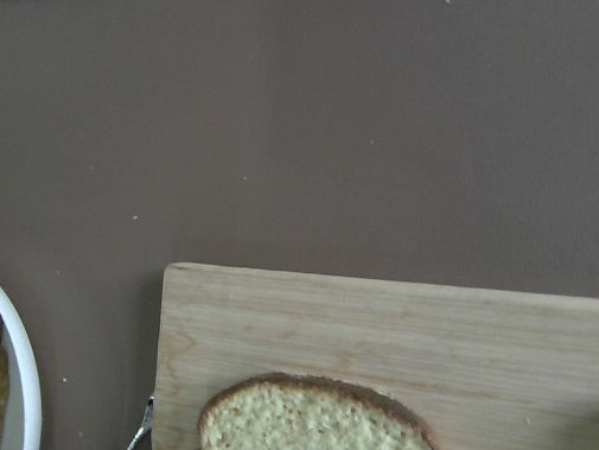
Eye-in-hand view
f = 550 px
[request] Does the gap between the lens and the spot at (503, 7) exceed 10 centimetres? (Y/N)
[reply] Y
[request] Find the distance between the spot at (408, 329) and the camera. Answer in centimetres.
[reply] 22.6 centimetres
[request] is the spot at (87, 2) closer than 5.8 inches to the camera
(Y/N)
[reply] N
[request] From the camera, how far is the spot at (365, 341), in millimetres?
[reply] 231 millimetres
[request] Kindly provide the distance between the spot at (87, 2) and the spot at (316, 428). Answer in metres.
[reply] 0.253 metres
